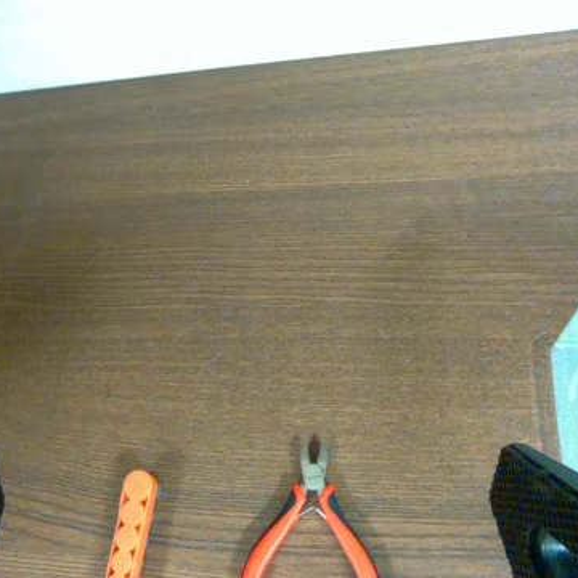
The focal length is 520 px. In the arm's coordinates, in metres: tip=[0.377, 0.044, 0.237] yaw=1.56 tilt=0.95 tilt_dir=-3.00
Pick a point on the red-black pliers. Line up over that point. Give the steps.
Red-black pliers: at (310, 488)
Spot straight below the gripper: (334, 533)
Error right in the picture ≈ -0.013 m
Error up in the picture ≈ 0.024 m
Picture right, in the arm's axes = (cos(yaw), sin(yaw)) = (cos(1.56), sin(1.56)) = (0.011, 1.000)
Picture up, in the arm's axes = (-sin(yaw), cos(yaw)) = (-1.000, 0.011)
Move = error right × picture right + error up × picture up = -0.013 × (0.011, 1.000) + 0.024 × (-1.000, 0.011) = (-0.024, -0.013) m
Goal = tip + move = (0.377, 0.044) + (-0.024, -0.013) = (0.353, 0.031) m
Distance to move = √((-0.024)² + (-0.013)²) = 0.027 m
Lined up already (within 0.02 m)? 0.027 ≥ 0.02, so no
